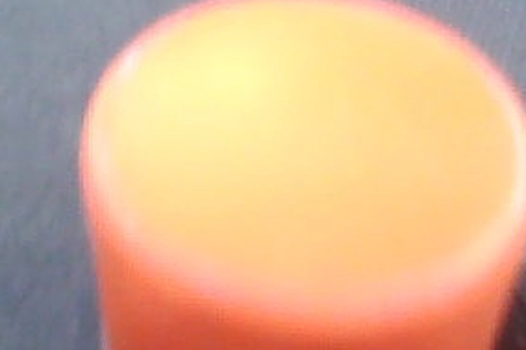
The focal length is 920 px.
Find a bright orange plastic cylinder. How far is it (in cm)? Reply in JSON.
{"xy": [308, 269], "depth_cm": 6.8}
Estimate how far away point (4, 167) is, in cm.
20.1
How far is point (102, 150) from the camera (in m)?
0.078
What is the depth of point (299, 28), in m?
0.090
